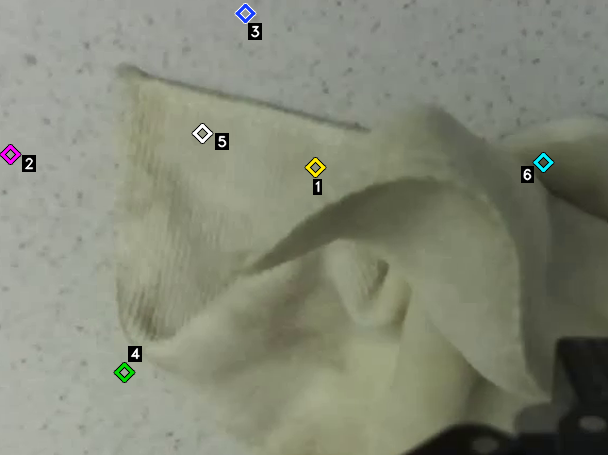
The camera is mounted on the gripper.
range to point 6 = 22.0 cm
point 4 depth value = 27.9 cm
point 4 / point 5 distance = 9.0 cm
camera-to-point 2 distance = 25.4 cm
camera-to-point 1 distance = 24.9 cm
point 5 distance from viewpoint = 24.7 cm
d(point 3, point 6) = 9.6 cm
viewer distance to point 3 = 23.6 cm
